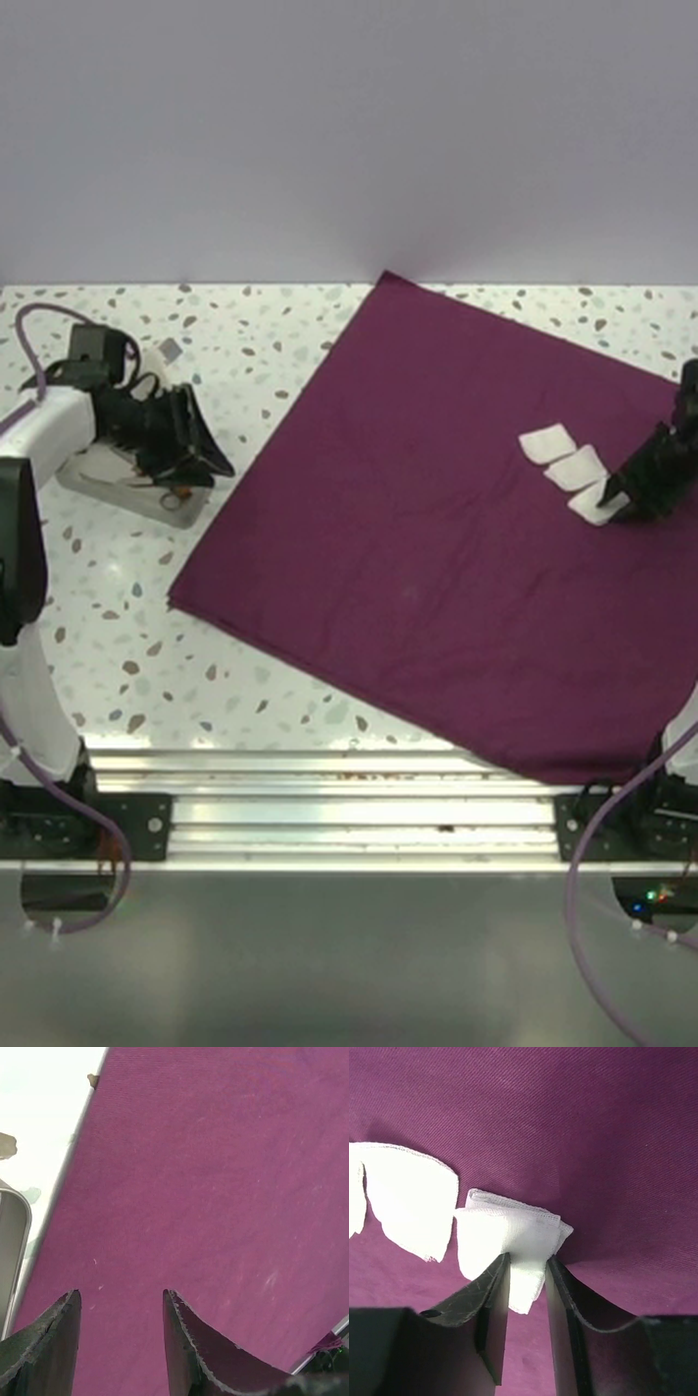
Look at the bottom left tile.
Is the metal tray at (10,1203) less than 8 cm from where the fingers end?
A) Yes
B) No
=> A) Yes
